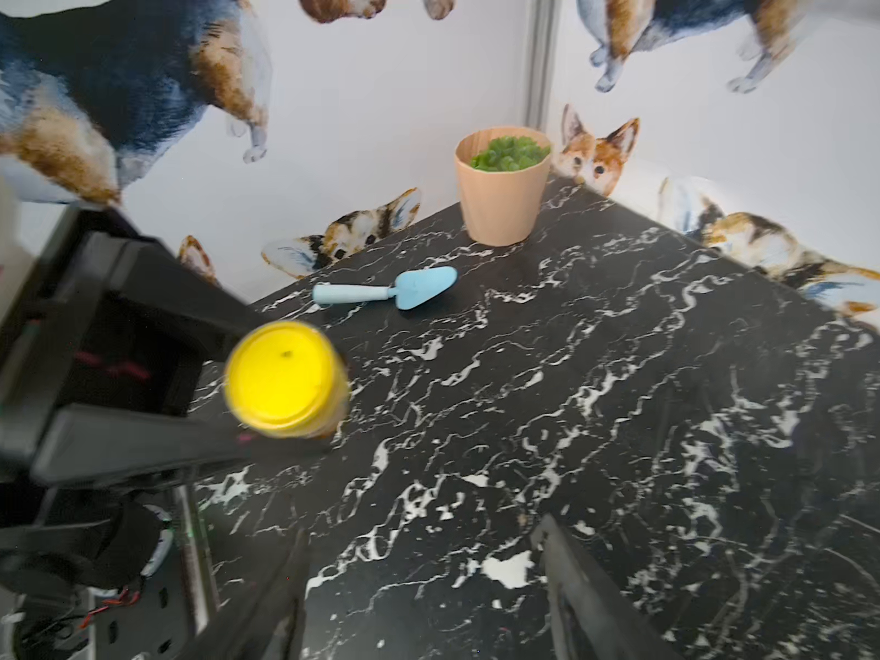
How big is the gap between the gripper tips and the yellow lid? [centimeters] 5.8
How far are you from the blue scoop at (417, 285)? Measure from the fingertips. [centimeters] 43.1
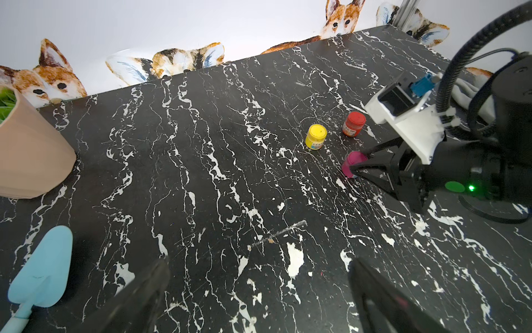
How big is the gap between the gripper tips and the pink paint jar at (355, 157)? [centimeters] 26.8
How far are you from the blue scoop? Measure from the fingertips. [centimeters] 32.6
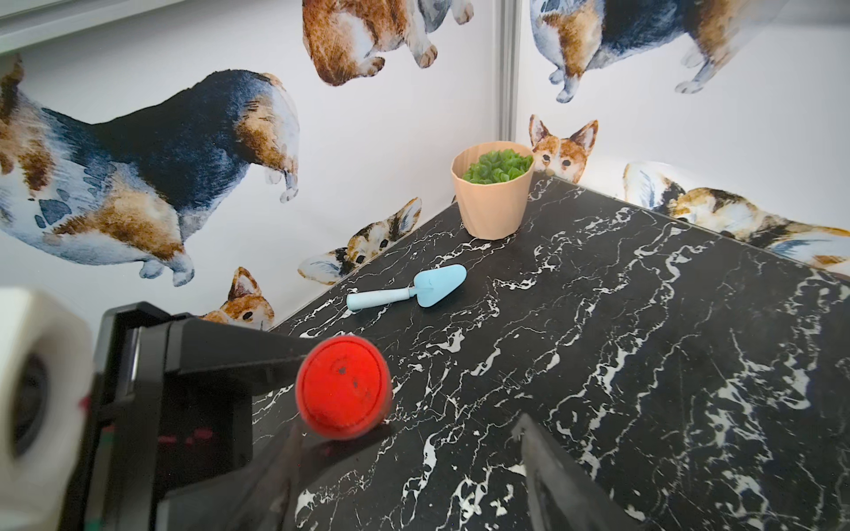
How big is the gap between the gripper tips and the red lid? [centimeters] 2.7
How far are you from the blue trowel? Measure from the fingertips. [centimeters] 39.6
